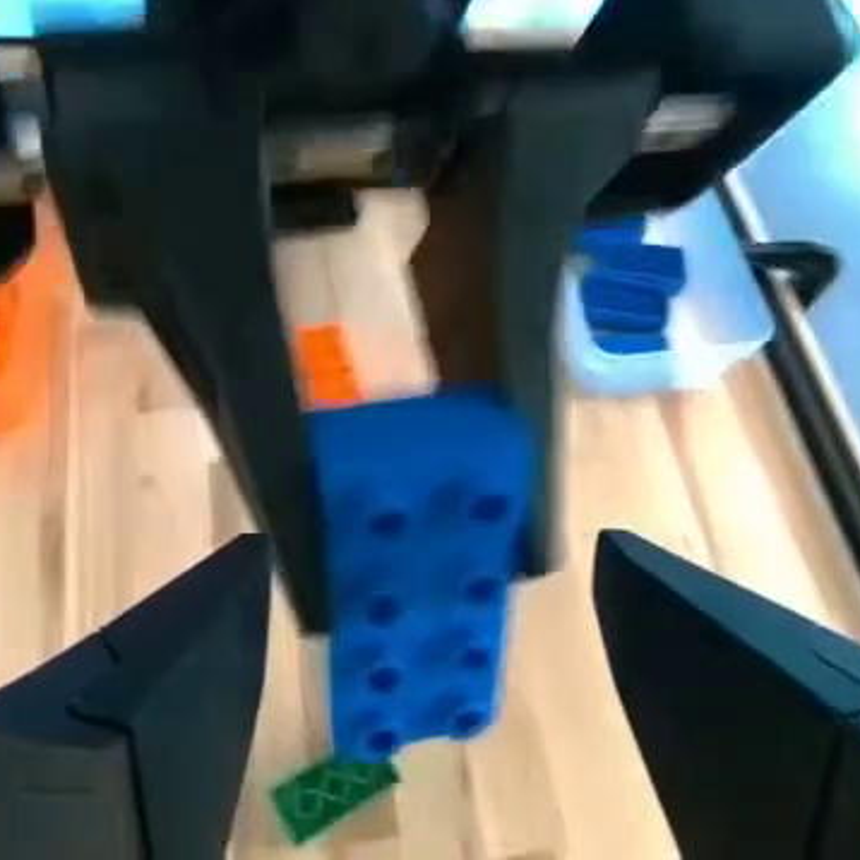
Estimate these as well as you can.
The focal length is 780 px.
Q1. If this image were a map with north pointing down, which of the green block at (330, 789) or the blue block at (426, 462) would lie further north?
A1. the green block

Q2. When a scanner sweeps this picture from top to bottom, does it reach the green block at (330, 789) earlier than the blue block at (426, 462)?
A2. no

